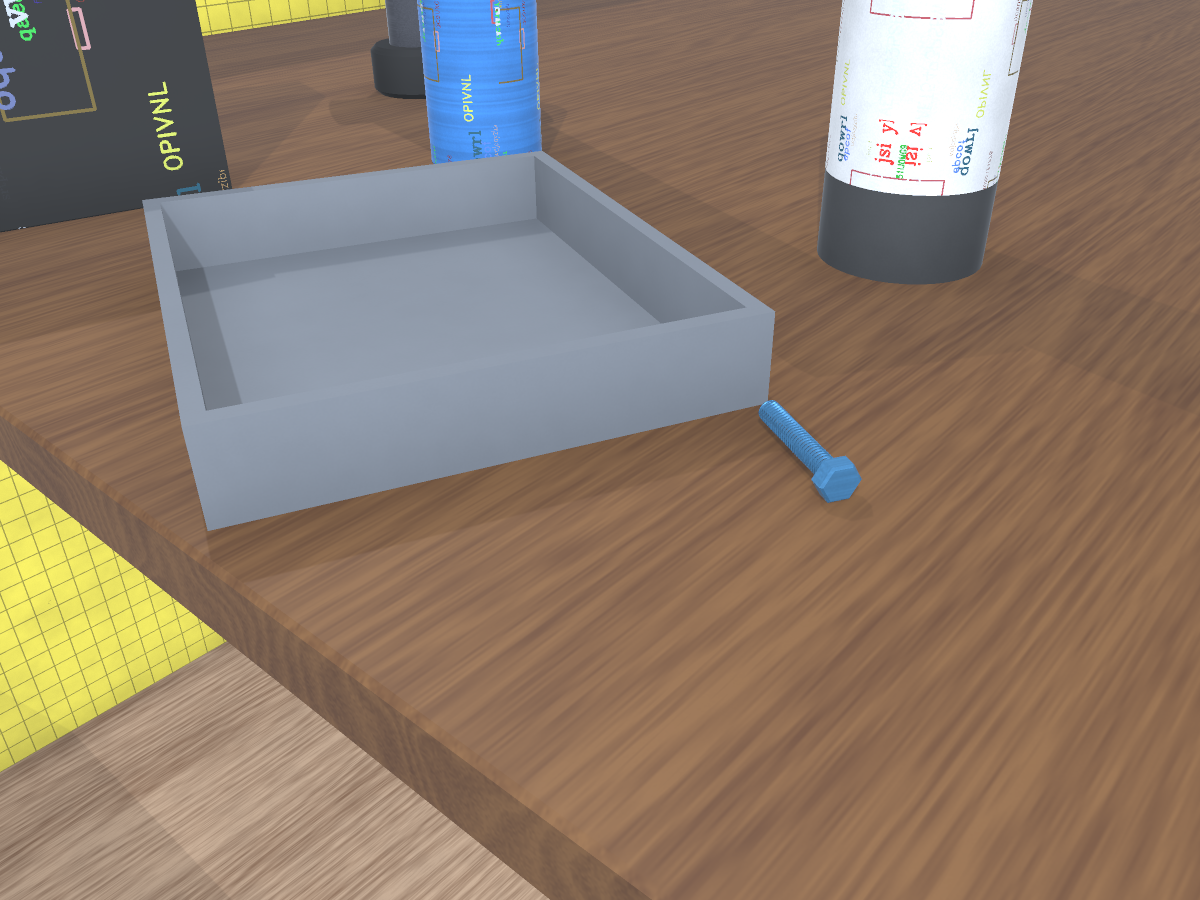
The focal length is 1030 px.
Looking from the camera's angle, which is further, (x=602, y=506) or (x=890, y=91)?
(x=890, y=91)

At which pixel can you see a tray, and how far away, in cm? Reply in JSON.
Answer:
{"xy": [424, 304], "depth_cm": 43.7}

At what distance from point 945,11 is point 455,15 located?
0.877 ft

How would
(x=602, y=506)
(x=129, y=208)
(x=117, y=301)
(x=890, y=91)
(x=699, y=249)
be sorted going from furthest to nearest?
(x=129, y=208) → (x=699, y=249) → (x=117, y=301) → (x=890, y=91) → (x=602, y=506)

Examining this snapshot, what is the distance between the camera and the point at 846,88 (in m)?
0.440

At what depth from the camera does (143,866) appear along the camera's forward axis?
102.5 cm

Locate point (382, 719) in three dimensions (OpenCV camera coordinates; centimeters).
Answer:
(-5.3, 6.5, 25.1)

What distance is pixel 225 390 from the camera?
0.371 m

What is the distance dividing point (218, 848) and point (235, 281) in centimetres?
78.4

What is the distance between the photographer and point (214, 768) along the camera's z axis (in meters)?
1.131

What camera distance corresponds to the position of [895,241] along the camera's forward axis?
450 millimetres

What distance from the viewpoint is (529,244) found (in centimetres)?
49.8

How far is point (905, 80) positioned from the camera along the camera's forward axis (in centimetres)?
41.7

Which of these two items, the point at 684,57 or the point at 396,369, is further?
the point at 684,57

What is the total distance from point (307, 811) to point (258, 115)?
2.320ft

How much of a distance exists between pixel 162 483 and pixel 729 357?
18.7cm

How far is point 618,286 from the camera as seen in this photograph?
45.0cm

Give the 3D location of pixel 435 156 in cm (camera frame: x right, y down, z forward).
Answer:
(-9.6, -17.2, 60.6)
